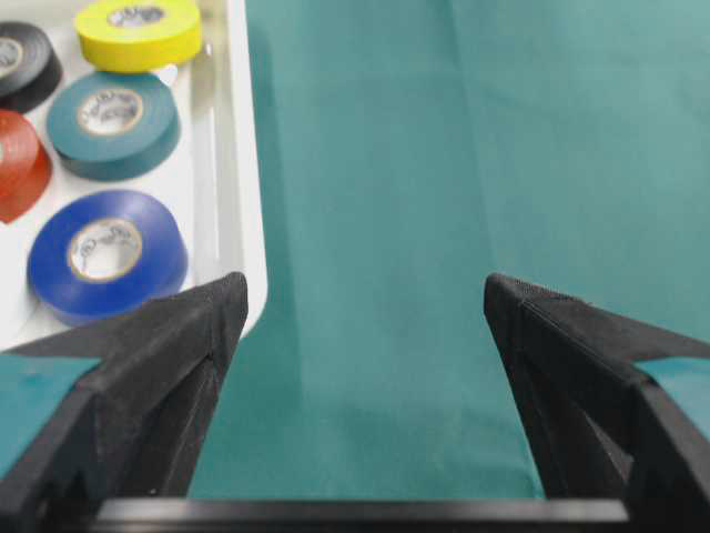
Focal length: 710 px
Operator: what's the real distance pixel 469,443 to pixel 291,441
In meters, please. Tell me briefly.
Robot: Estimated: 0.080 m.
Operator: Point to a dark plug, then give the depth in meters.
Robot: This image doesn't seem to have a dark plug in it.
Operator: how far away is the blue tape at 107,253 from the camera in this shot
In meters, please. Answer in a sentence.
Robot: The camera is 0.373 m from the blue tape at 107,253.
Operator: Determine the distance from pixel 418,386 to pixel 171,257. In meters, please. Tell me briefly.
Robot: 0.137 m or so.
